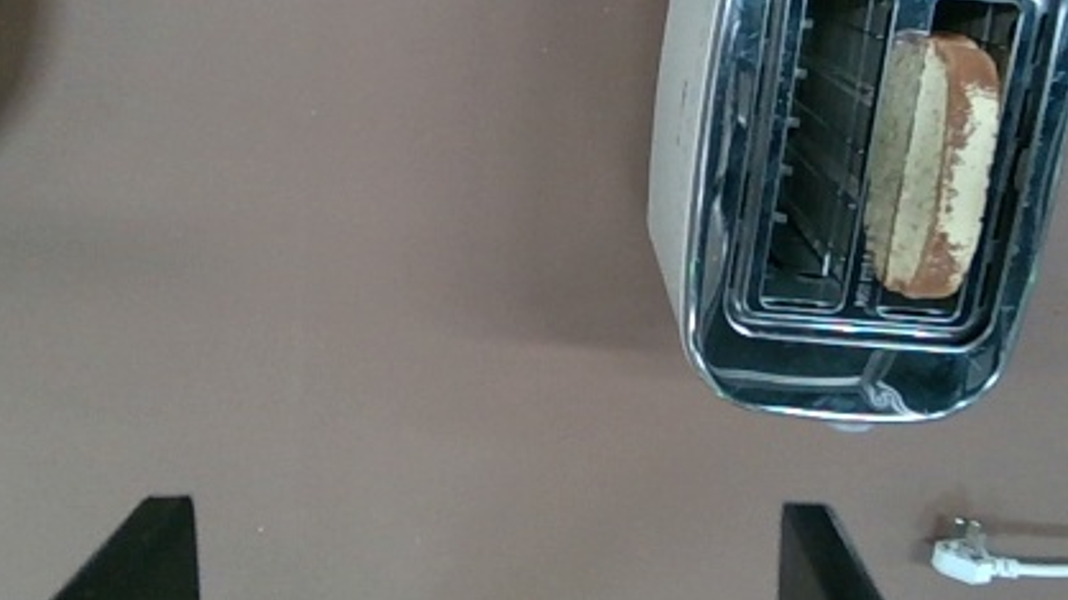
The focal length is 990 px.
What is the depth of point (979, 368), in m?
0.442
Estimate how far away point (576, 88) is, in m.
0.587
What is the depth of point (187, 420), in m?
0.638
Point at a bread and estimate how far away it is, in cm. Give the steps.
Location: (941, 90)
Opposite edges: (908, 297), (951, 35)
Size in the image = √((951 − 908)² + (297 − 35)²) = 266 px
Actual size ≈ 10.5 cm
Distance from the camera = focal length × actual size / size in the image = 990 × 10.5 / 266 = 39.1 cm
